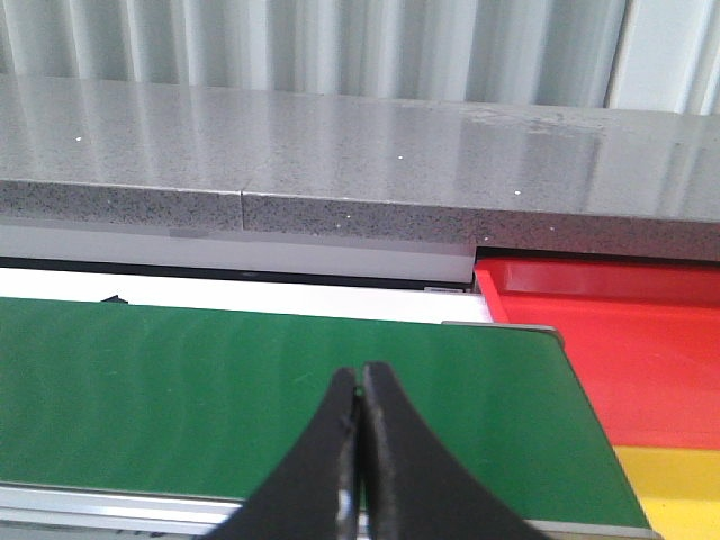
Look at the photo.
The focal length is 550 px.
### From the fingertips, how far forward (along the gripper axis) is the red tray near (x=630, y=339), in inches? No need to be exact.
Still 13in.

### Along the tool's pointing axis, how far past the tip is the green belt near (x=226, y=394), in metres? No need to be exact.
About 0.15m.

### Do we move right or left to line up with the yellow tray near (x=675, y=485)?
Confirmed: right.

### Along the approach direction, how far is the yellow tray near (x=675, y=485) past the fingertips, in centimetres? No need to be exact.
16cm along the approach axis.

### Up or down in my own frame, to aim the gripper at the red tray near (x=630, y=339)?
Shift down.

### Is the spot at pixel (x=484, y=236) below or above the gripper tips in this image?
The spot at pixel (x=484, y=236) appears above the gripper tips in the image.

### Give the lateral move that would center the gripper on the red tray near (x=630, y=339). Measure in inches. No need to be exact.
9in right, approximately.

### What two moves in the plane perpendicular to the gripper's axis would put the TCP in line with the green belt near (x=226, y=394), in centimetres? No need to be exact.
Shift 7cm left and 10cm down.

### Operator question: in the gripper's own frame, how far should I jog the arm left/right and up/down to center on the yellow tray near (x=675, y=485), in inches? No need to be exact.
You'd move 7in right and 7in down.

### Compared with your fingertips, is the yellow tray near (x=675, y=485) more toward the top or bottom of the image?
The yellow tray near (x=675, y=485) is closer to the bottom edge than the fingertips.

